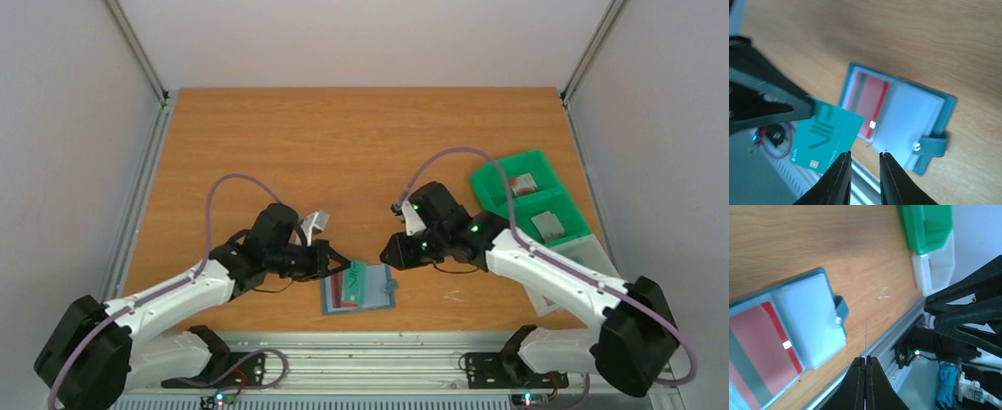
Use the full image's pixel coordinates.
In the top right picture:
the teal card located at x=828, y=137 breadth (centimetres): 5.4
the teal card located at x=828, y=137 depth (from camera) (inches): 6.1
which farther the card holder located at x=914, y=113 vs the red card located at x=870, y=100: red card
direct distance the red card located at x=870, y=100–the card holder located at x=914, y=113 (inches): 2.6
